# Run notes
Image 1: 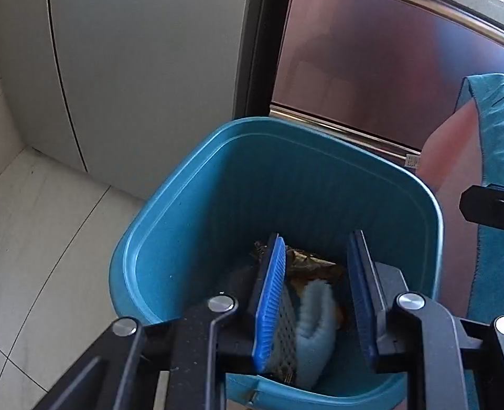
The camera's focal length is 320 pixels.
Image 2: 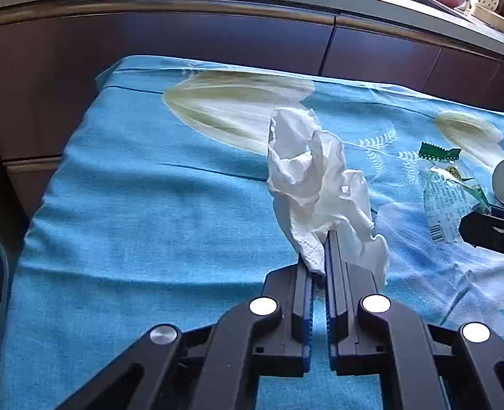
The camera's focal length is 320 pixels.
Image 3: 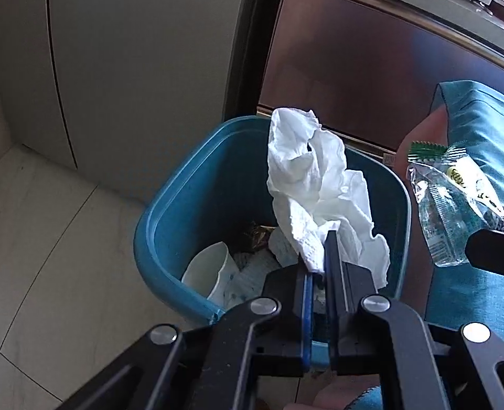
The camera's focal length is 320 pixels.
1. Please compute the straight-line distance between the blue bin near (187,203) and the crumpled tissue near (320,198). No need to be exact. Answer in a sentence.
The real-world distance between the blue bin near (187,203) and the crumpled tissue near (320,198) is approximately 172 mm.
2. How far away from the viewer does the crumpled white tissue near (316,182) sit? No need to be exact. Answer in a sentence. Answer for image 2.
Measured from the camera, the crumpled white tissue near (316,182) is 124 mm away.
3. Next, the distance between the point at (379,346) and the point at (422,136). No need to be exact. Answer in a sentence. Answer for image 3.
distance from the point at (379,346) to the point at (422,136) is roughly 466 mm
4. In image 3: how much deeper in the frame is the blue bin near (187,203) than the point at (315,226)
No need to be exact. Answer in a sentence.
Behind the point at (315,226), at a greater camera distance, sits the blue bin near (187,203), by 159 mm.
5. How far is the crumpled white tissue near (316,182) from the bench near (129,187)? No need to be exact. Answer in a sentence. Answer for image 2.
Measured point to point, the crumpled white tissue near (316,182) and the bench near (129,187) are 148 mm apart.
